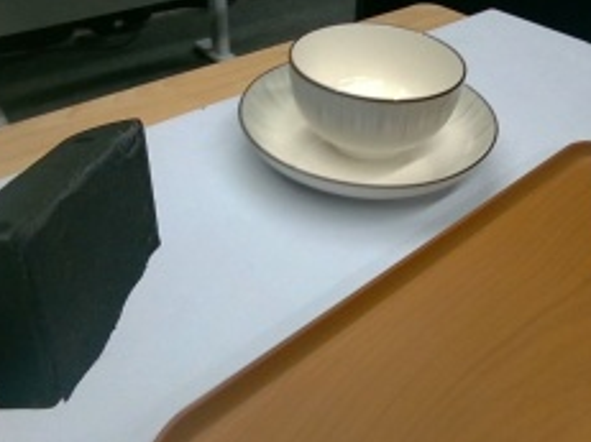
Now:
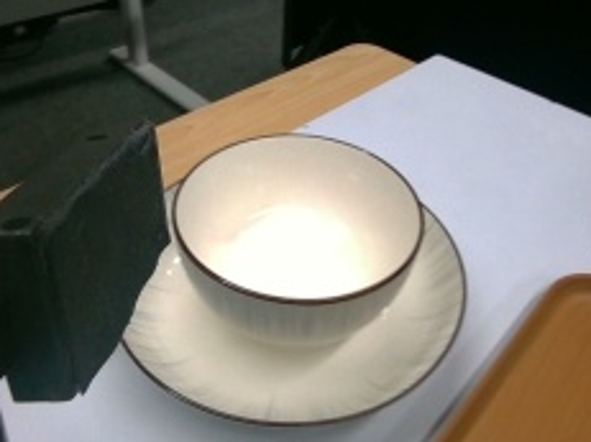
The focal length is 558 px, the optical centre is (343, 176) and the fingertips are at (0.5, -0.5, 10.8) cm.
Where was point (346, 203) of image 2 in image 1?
[412, 69]
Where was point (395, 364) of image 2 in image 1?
[441, 164]
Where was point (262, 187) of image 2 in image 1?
[346, 61]
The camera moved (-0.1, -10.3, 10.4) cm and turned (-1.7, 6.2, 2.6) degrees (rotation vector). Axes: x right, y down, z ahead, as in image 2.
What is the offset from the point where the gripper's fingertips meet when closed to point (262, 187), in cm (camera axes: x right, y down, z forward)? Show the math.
In image 1: (346, 61)
Lens distortion: small
Corrected for the turn = (346, 61) rotated by (1.7, -6.2, -2.6) degrees = (280, 44)
Shift in y = 44 − 187 = -143 px
Pixels from centre = 44 − 176 = -132 px
Depth = (focal length × move down − pixels from centre × move ahead) ÷ shift = (558 × (-10.3) − (-132) × 10.4) ÷ (-143) = (-5747.4 − (-1372.8)) ÷ (-143) = -4374.6 ÷ (-143) = 30.6 cm
Right of the camera = (x − centre x) × depth ÷ focal length = (262 − 343) × 30.6 ÷ 558 = -4.4 cm
Down from the camera = (y − centre y) × depth ÷ focal length = (187 − 176) × 30.6 ÷ 558 = 0.6 cm
Offset = (right, down, depth) − fingertips = (-4.4, 0.6, 30.6) − (0.5, -0.5, 10.8) = (-4.9, 1.1, 19.8) cm
Would the fingertips close on that exact spot? no
